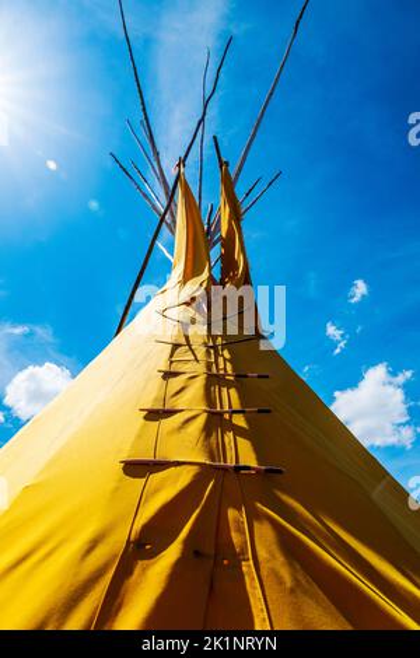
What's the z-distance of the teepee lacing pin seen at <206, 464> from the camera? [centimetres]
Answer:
Close to 105.9 cm.
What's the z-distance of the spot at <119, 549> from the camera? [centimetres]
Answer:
Close to 89.1 cm.
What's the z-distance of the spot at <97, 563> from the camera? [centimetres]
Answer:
Close to 86.9 cm.
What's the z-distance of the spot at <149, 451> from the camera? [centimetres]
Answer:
Close to 111.6 cm.
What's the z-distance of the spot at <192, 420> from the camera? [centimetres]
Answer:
Close to 120.5 cm.
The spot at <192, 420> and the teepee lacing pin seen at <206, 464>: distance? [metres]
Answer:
Somewhere around 0.166 m.
